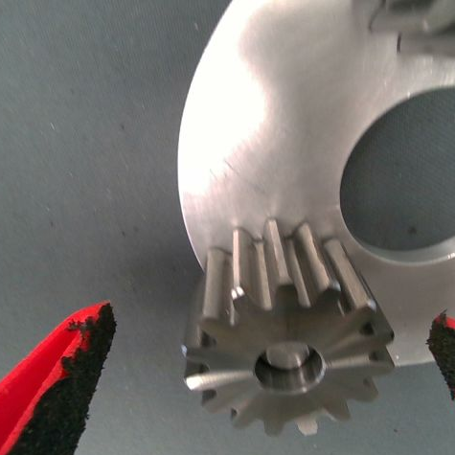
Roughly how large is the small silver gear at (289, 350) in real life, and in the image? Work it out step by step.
Physical span ~ 5.3 cm
Opposite edges: (269, 434), (316, 238)
Span in the image = sqrt((316 - 269)**2 + (434 - 238)**2) = 202 px
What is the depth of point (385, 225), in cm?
11.4
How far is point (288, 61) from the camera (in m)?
0.08
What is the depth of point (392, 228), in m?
0.12
